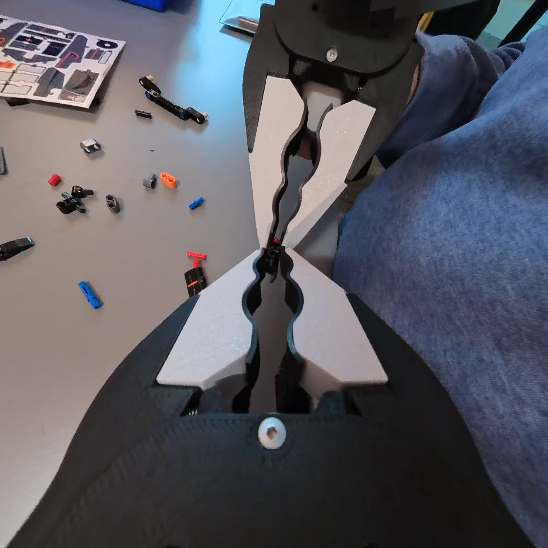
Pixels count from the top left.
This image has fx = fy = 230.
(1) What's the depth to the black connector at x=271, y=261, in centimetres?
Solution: 14.5
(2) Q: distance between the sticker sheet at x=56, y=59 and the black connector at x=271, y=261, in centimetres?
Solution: 35.8
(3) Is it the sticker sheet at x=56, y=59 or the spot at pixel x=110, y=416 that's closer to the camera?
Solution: spot at pixel x=110, y=416
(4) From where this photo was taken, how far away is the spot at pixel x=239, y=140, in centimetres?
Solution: 27.0
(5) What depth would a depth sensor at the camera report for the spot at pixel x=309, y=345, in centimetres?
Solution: 7.3
